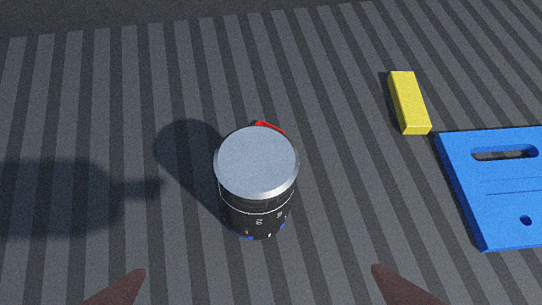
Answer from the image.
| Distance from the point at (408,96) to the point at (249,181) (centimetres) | 28.6 cm |
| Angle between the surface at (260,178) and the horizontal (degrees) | 0 deg |
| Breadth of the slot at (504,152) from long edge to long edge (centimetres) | 2.0 cm |
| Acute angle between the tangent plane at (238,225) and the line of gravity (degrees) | 0 deg |
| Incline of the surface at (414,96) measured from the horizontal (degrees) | 0 deg |
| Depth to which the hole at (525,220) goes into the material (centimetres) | 1.0 cm |
